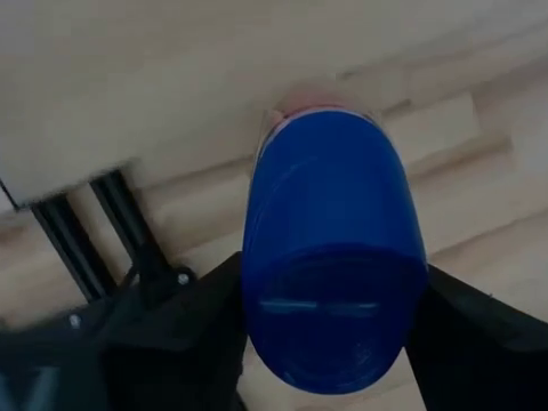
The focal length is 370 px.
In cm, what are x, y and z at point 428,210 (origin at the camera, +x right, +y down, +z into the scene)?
(14.6, 0.5, 34.1)

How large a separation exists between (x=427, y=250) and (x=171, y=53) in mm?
291

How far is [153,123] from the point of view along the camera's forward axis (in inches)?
6.88

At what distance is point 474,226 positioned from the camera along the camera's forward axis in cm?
34.6

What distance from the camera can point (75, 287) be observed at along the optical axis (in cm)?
35.4

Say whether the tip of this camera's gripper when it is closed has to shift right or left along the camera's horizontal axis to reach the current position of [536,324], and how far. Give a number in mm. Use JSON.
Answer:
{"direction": "right", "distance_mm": 31}

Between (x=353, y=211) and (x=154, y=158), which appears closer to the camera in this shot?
(x=353, y=211)

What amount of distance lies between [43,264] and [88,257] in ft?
0.17

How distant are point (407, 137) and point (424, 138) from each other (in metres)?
0.02

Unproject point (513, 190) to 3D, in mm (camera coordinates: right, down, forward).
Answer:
(227, -15, 337)

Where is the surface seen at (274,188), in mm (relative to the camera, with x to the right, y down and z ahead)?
(0, -4, 88)

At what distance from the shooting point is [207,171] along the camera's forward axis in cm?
32.8

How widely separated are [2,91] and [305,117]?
0.487 feet

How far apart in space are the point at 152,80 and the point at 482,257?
13.31 inches

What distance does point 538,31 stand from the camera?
30.2 cm

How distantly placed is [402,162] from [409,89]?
2.49 inches

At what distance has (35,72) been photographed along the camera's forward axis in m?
0.17

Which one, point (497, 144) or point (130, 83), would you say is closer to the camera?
point (130, 83)

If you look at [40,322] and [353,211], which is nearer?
[353,211]

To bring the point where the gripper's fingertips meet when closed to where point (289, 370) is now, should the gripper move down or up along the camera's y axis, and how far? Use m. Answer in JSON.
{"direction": "down", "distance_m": 0.019}

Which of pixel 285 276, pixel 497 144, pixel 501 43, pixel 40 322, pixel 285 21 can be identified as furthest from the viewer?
pixel 40 322

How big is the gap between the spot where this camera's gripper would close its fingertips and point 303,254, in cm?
3.9

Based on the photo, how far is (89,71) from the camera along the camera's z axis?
0.17 metres

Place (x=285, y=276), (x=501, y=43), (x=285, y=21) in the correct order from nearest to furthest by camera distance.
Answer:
(x=285, y=276) → (x=285, y=21) → (x=501, y=43)

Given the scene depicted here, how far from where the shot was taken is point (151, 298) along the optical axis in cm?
32.7

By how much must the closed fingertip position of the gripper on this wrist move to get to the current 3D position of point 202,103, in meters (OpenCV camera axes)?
(-0.048, -0.067, 0.064)

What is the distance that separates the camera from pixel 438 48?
0.999 ft
